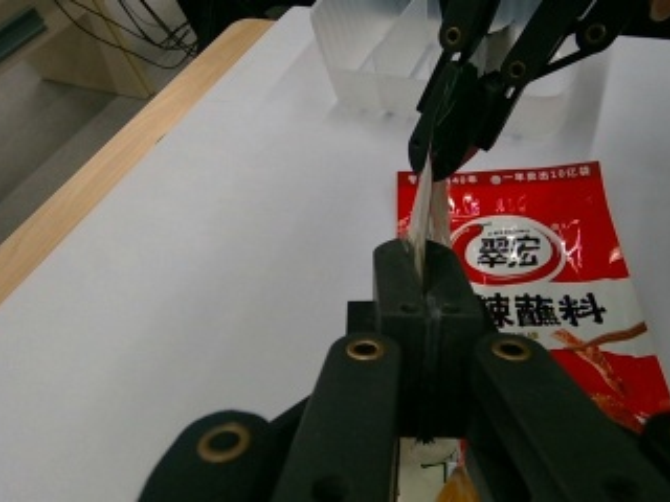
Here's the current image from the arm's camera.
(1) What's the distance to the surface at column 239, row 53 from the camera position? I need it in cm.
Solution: 58.7 cm
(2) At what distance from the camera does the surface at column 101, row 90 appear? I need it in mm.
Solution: 1726 mm
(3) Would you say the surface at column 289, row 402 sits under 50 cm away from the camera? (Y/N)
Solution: Y
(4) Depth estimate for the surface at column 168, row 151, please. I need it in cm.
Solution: 46.4 cm
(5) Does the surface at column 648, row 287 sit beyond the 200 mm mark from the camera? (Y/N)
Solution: Y
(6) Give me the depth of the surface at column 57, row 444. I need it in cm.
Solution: 30.6 cm
